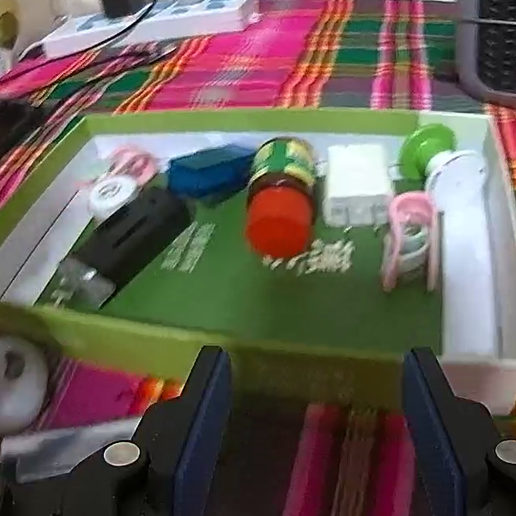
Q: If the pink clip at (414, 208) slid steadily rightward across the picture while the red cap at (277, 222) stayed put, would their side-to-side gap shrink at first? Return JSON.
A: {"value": "no"}
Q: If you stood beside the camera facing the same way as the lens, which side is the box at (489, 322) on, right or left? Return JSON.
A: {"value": "right"}
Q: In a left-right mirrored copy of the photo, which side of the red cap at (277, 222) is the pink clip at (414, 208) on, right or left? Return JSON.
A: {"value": "left"}
